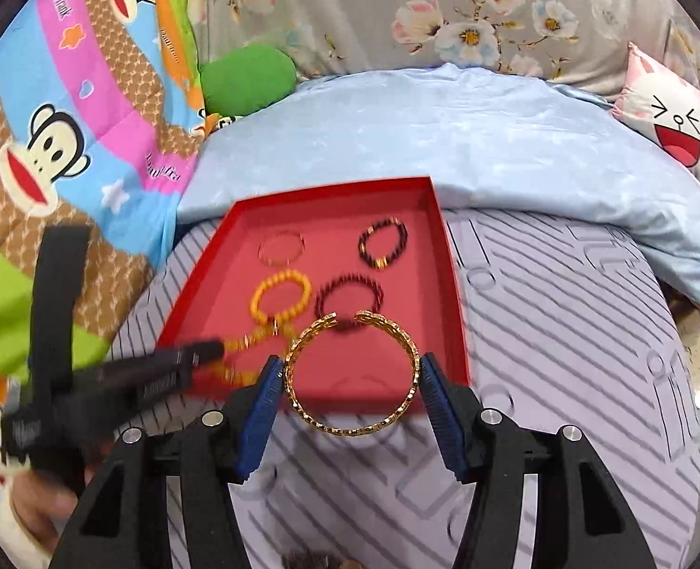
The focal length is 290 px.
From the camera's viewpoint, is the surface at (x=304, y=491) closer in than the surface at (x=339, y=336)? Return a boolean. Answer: True
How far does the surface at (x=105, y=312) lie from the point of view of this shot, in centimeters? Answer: 31 centimetres
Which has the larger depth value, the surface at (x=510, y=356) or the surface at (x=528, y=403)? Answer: The surface at (x=510, y=356)
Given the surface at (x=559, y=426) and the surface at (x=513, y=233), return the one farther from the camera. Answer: The surface at (x=513, y=233)
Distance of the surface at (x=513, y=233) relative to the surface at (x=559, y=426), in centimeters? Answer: 21 centimetres
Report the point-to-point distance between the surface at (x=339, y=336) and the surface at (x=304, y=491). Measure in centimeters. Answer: 13 centimetres
